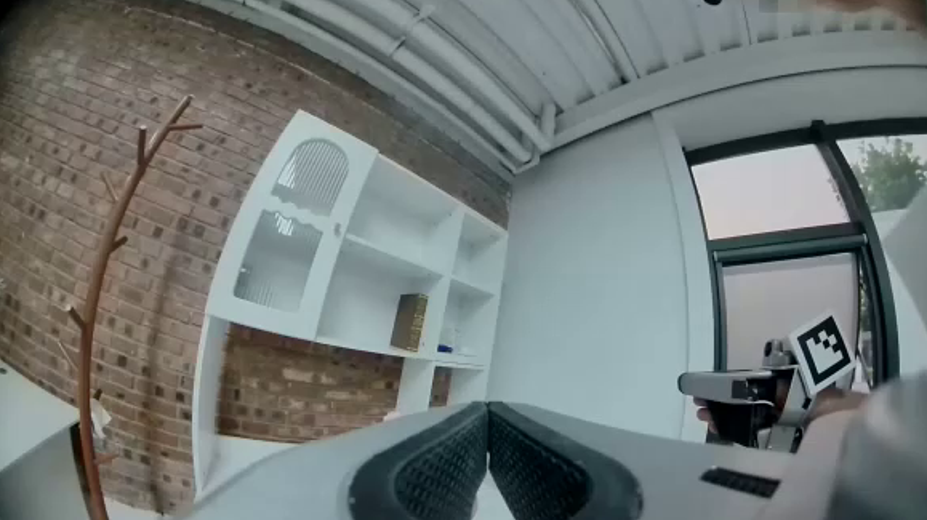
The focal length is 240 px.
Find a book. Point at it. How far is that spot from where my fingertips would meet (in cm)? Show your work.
Where the fingertips would meet: pixel (501, 396), depth: about 11.0 cm
Book: pixel (410, 312), depth: about 92.5 cm
Forward = object depth - fingertip depth = 92.5 - 11.0 = 81.5 cm
Right of the fingertips: about -29.9 cm
Down from the fingertips: about 5.5 cm
Distance = sqrt(forward^2 + right^2 + down^2) = sqrt(81.5^2 + (-29.9)^2 + 5.5^2) = 87.0 cm
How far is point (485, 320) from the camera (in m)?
1.094
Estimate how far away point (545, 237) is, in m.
1.443
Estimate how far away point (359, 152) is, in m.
0.690
